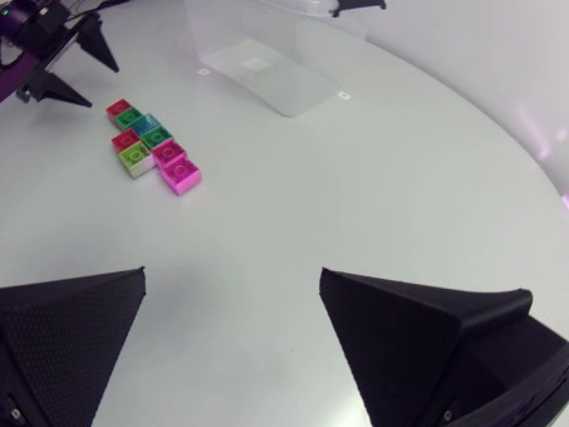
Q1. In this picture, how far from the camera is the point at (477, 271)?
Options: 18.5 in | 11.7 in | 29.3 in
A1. 11.7 in

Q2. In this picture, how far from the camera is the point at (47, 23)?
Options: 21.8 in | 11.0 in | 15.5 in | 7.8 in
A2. 7.8 in

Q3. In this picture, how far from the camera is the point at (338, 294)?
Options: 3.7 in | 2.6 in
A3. 3.7 in

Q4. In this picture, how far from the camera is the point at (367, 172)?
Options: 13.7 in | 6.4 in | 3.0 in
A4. 13.7 in

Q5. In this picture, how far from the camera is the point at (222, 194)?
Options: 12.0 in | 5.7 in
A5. 12.0 in

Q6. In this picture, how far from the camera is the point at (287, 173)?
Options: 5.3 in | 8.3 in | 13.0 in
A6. 13.0 in

